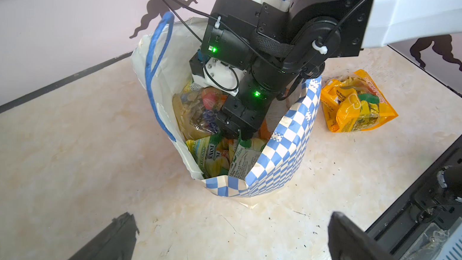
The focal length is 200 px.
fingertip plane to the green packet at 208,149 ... 24.3 centimeters.
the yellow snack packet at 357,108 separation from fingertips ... 44.8 centimeters.
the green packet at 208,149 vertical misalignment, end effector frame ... 13.8 centimeters down.
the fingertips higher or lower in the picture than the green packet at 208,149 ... Lower.
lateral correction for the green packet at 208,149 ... Left.
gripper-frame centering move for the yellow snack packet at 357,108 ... 28.4 centimeters to the right / 10.2 centimeters down.
